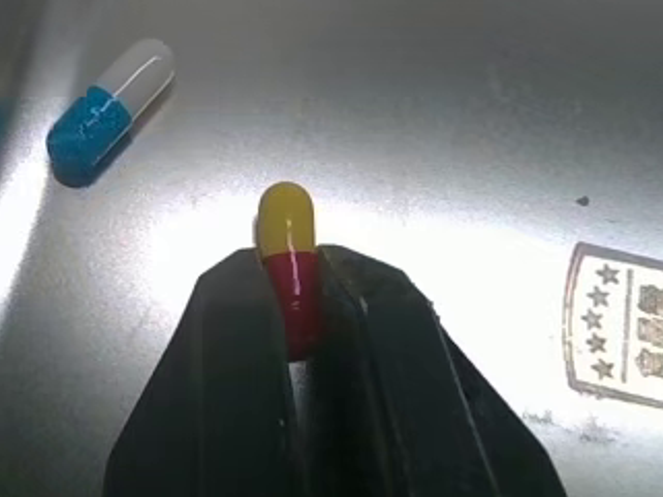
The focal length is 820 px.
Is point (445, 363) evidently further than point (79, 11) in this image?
No

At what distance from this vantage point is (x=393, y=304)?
0.267 feet

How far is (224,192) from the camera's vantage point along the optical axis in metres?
0.108

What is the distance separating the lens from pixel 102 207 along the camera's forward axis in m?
0.104

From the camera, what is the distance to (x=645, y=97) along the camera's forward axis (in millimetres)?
122

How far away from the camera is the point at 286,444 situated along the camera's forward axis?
6.4cm

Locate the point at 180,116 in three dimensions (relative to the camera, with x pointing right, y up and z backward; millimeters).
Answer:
(-21, 18, -110)

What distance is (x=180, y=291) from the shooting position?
103 mm

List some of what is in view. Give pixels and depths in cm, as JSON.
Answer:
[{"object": "red-yellow capsule", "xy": [283, 223], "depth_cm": 10.4}]

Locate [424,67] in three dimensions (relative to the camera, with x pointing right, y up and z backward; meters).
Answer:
(0.013, 0.026, -0.118)

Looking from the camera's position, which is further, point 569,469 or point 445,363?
point 569,469

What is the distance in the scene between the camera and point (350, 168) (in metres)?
0.112

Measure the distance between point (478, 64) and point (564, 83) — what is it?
1.3cm

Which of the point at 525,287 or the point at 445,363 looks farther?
the point at 525,287

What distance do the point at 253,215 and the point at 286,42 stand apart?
2.7 cm

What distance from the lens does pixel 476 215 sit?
11.3cm
